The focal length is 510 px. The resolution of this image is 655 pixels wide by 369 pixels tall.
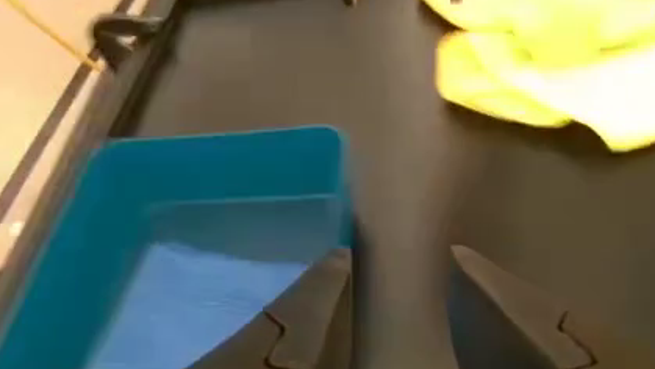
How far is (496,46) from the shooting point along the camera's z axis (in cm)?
40.7

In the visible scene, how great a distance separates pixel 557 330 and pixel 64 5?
3.01 m

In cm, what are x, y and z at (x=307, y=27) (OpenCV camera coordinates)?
(-2.0, -16.3, 52.5)

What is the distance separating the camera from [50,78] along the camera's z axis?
2.21 m

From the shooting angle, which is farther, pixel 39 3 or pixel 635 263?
pixel 39 3

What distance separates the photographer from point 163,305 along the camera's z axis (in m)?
0.35

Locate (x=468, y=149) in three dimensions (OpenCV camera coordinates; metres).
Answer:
(0.108, -0.027, 0.382)

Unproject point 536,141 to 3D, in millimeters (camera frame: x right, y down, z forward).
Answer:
(158, -32, 373)

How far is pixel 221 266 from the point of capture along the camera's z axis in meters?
0.36

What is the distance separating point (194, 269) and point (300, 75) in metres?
0.21

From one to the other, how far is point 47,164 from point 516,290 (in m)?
2.07

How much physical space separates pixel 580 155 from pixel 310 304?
1.107ft

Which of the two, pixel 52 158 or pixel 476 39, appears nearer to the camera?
pixel 476 39

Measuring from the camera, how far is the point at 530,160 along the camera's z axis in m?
0.36

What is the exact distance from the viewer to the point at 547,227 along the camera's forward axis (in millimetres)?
328

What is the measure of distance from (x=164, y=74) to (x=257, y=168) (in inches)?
8.68

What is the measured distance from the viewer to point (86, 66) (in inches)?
86.94

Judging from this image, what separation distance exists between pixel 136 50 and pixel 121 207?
0.23 m

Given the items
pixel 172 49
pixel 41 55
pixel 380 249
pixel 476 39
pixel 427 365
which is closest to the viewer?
pixel 427 365

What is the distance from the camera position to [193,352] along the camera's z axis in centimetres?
31.8

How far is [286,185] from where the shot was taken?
0.38 meters

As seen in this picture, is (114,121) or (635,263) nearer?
(635,263)

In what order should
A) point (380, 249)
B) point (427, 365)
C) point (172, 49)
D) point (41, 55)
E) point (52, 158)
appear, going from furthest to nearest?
1. point (41, 55)
2. point (52, 158)
3. point (172, 49)
4. point (380, 249)
5. point (427, 365)
